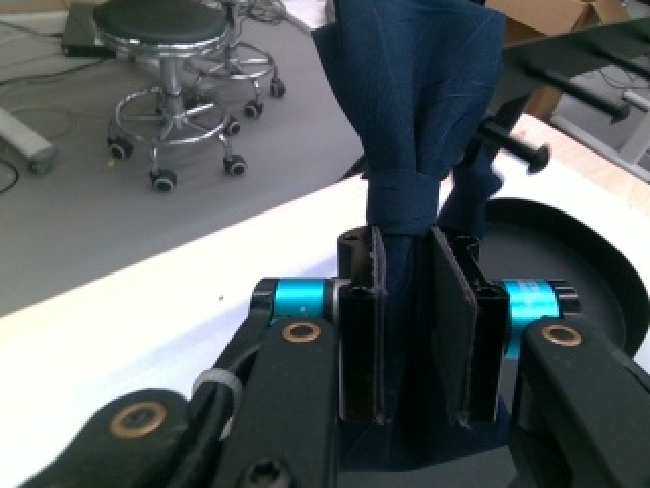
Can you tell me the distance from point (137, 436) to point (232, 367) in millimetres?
19

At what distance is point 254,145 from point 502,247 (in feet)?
4.034

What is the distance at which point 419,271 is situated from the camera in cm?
8.9

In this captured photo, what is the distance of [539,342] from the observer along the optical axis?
0.207 feet

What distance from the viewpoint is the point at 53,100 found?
1.500 meters

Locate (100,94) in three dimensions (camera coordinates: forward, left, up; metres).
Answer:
(1.564, 0.762, 0.510)

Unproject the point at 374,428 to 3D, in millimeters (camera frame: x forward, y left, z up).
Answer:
(80, -9, -33)

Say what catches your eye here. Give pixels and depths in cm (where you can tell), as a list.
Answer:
- cloth [419, 92]: 9.1 cm
- rack [514, 153]

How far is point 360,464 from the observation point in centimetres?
8.0

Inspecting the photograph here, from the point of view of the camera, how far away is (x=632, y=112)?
2.134 m

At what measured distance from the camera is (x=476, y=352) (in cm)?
7.2

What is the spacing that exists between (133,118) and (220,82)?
1.374 ft

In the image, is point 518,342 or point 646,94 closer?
point 518,342

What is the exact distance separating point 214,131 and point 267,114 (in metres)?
0.395

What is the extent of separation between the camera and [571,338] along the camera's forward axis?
63 millimetres

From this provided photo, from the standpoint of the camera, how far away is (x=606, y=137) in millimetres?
1912

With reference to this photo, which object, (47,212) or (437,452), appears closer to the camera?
(437,452)

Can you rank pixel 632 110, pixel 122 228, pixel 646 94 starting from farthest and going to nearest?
pixel 646 94
pixel 632 110
pixel 122 228
